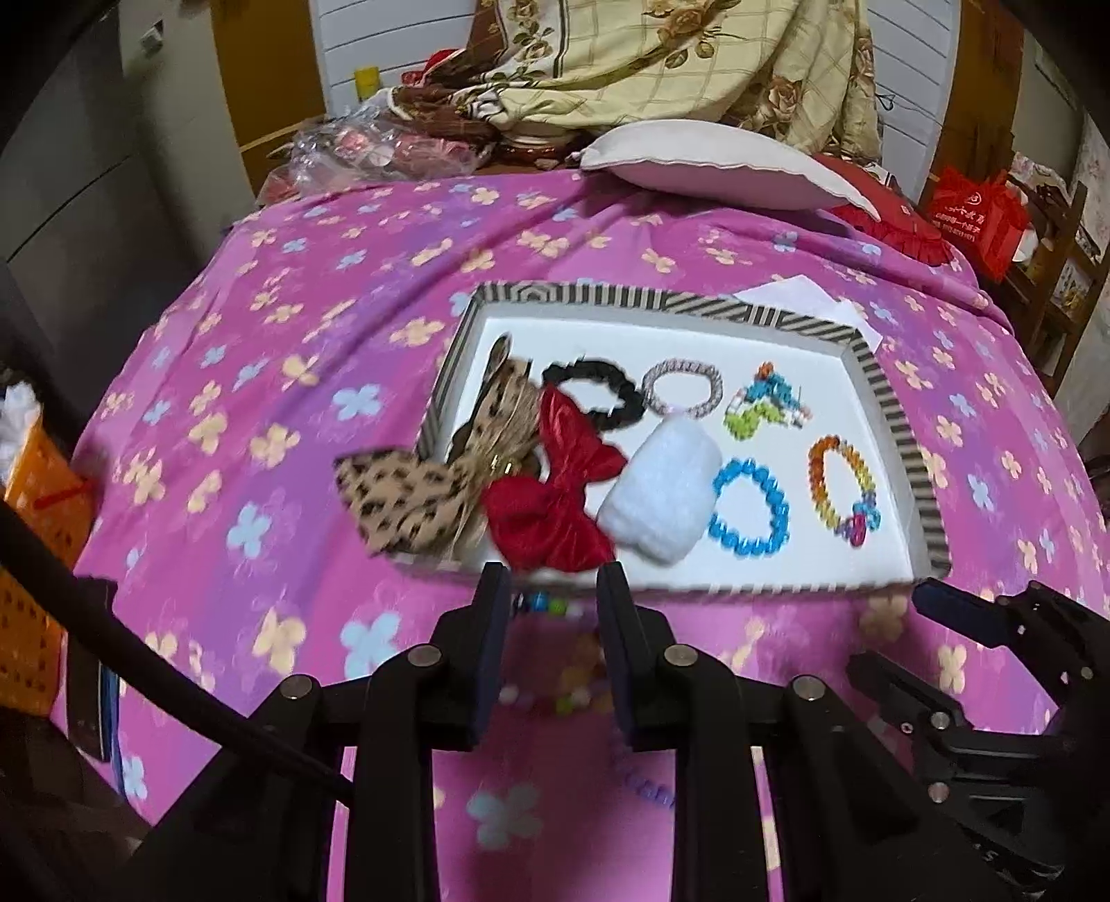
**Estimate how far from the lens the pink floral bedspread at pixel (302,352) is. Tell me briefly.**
Its depth is about 30.9 cm.

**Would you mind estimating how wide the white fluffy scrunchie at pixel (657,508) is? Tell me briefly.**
Something like 4.8 cm.

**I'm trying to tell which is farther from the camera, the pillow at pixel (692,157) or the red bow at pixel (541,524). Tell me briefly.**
The pillow lies farther out.

